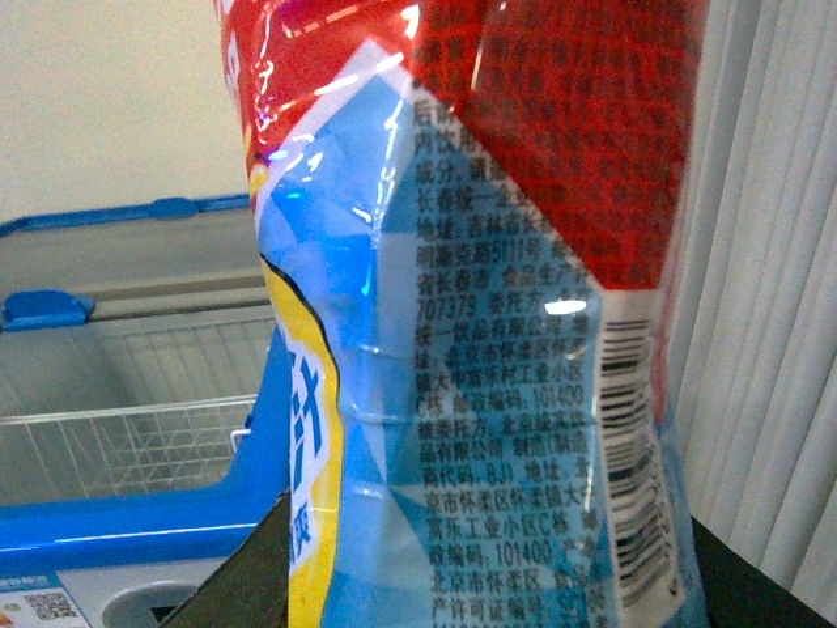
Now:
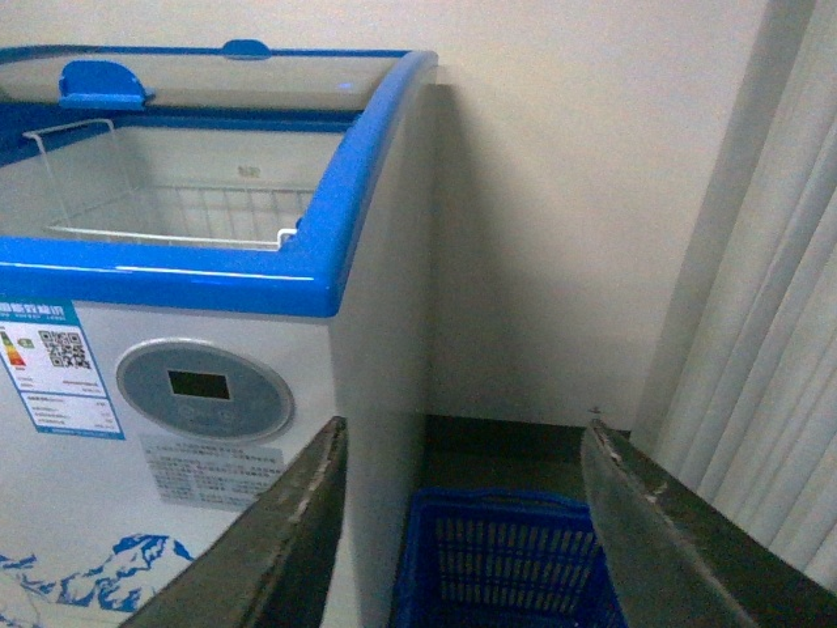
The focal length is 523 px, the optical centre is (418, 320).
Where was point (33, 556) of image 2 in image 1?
out of view
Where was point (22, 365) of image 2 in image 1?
[10, 624]
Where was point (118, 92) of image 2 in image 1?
[60, 313]
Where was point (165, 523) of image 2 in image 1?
out of view
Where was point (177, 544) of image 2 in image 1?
out of view
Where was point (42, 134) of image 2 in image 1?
out of view
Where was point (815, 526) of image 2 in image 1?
hidden
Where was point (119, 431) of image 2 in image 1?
out of view
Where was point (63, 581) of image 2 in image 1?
out of view
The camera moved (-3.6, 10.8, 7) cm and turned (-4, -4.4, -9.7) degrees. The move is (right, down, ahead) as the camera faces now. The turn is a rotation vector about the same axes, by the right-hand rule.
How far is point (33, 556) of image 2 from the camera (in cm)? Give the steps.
Match in image 1: out of view, so can't triangulate
Estimated depth ≈ 43.7 cm
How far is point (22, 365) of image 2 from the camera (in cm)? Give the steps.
Match in image 1: (10, 624)
Lens distortion: small
Corrected for the turn = (10, 624) rotated by (4, 4.4, 9.7) degrees = (45, 500)
Disparity in y = 500 - 365 = 135 px
Pixels from centre = 500 - 320 = 180 px
Depth = (focal length × move down - pixels from centre × move ahead) / disparity = (523 × 10.8 - 180 × 7) / 135 = (5648.4 - 1260) / 135 = 4388.4 / 135 = 32.5 cm
